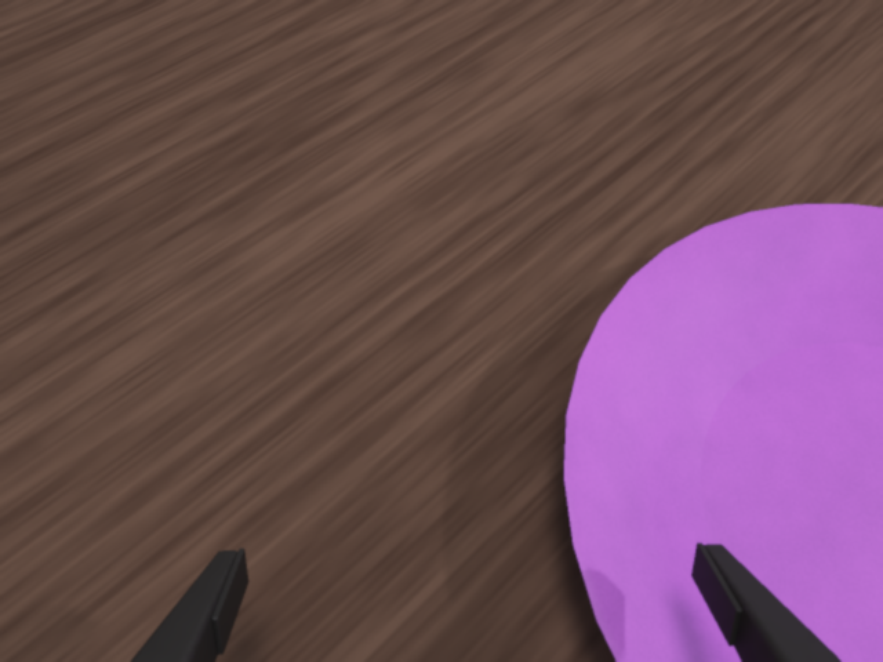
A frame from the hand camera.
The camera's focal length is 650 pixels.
Estimate the distance from the fingertips to pixel column 489, row 244. Measure in centimeters. Round it. Tell me briefly. -> 13 cm away.
What is pixel column 239, row 221's position relative to the fingertips, in the tool frame? Measure in centimeters. Round it. Reply in plain English. -> 8 cm to the left, 5 cm up and 13 cm forward, relative to the hand.
how much further forward from the gripper tips to pixel column 713, row 168
Measure in centimeters. Round it. Answer in a sentence. -> I'd say 15 cm.
In the wrist image, what vertical offset does pixel column 713, row 168 have from the end effector's pointing axis? Measure in centimeters. Round it. Tell me briefly. -> Roughly 7 cm up.
How far left or right of the fingertips is pixel column 713, row 168? Measure in centimeters. Round it. Tell me briefly. -> For pixel column 713, row 168: 11 cm to the right.
